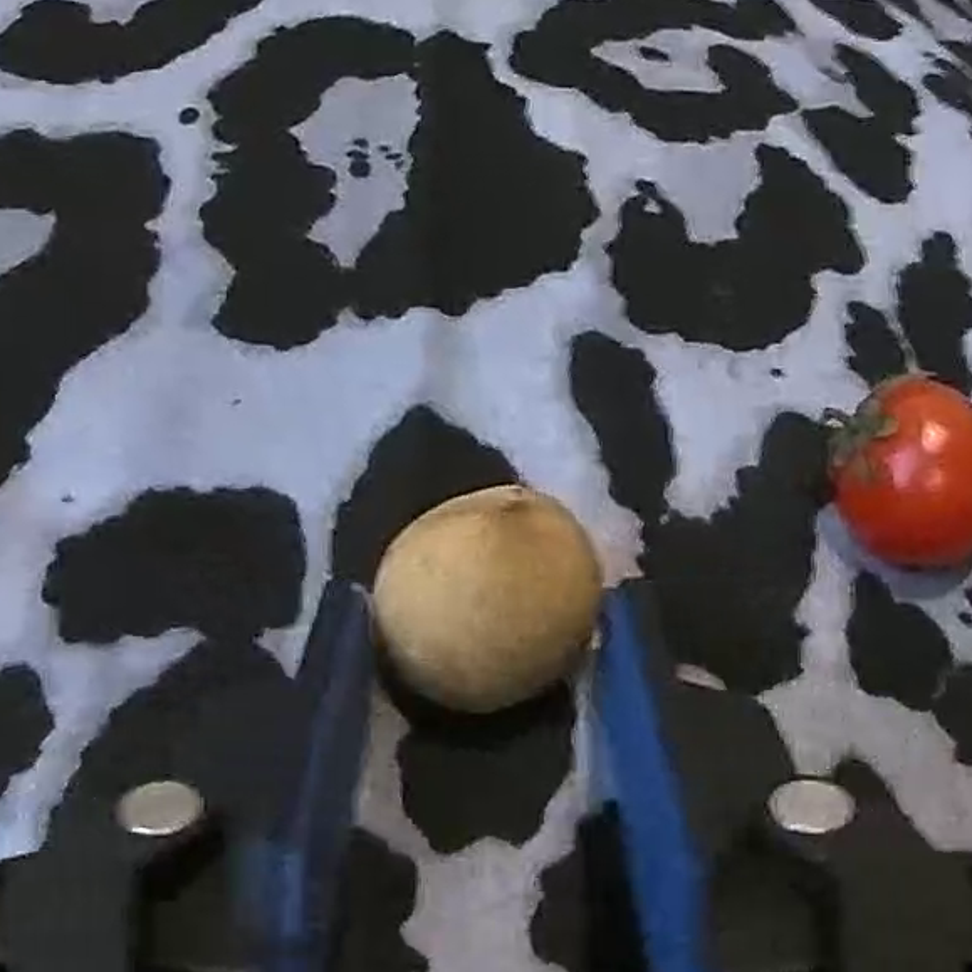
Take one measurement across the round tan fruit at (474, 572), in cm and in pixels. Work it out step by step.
True size ≈ 2.5 cm
Edges: (441, 504), (535, 693)
Size in the image = √((535 − 441)² + (693 − 504)²) = 211 px
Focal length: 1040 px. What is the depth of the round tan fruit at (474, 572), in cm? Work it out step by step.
Depth = focal length × true size ÷ size in the image = 1040 × 2.5 ÷ 211 = 12.3 cm
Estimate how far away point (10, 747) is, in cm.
10.8
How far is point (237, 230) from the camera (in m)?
0.162
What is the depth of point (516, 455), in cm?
14.7
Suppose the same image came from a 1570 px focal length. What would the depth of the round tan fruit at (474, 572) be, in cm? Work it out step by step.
Depth = focal length × true size ÷ size in the image = 1570 × 2.5 ÷ 211 = 18.6 cm
